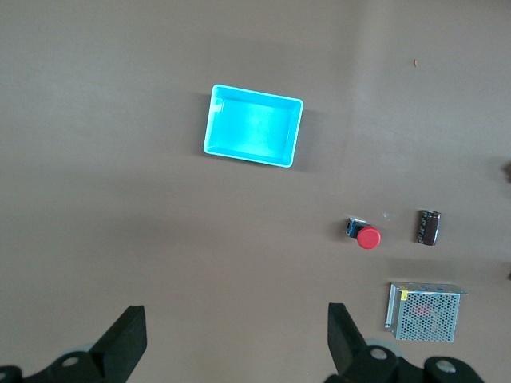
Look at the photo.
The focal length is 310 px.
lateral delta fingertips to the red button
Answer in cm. Right: 19.4 centimeters
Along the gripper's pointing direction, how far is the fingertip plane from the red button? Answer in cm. About 34.3 centimeters
